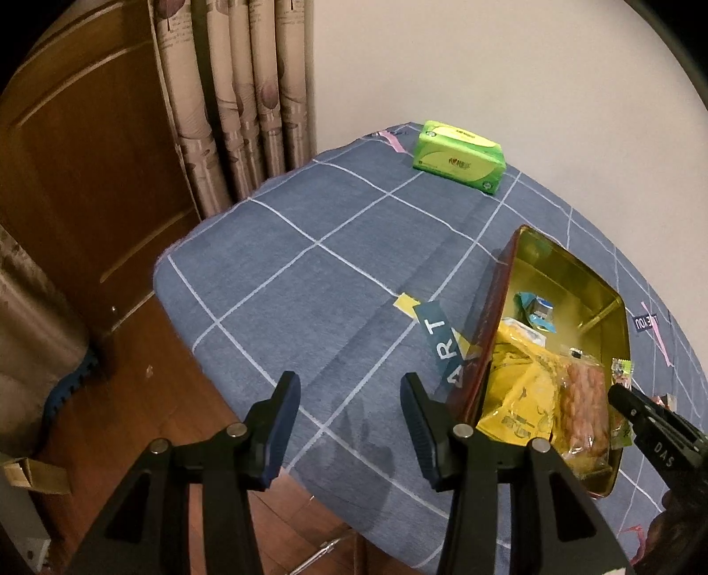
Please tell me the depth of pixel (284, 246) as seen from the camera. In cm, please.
approximately 26.7 cm
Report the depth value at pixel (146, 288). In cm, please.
approximately 79.5 cm
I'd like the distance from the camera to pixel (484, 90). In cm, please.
approximately 35.4 cm
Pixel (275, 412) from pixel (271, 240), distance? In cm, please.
approximately 22.4 cm
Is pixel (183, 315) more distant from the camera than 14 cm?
yes
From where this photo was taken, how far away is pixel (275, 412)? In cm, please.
approximately 8.1 cm
